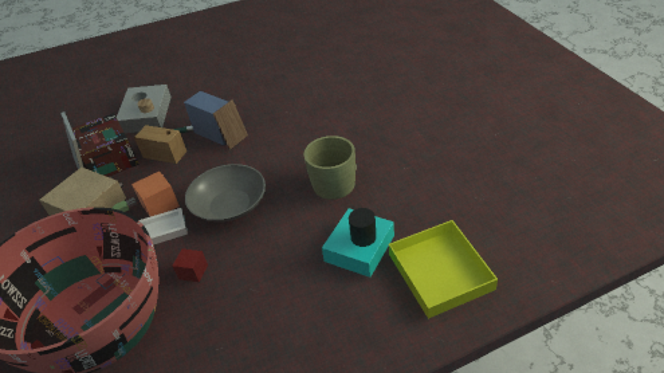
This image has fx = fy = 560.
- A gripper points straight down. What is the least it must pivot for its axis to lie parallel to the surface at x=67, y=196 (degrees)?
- 90 deg.
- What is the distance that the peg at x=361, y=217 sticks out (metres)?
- 0.042 metres.
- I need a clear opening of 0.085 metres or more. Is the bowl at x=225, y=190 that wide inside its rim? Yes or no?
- Yes.
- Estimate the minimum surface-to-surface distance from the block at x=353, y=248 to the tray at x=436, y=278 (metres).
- 0.008 metres.
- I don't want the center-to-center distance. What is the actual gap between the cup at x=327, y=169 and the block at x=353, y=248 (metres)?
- 0.054 metres.
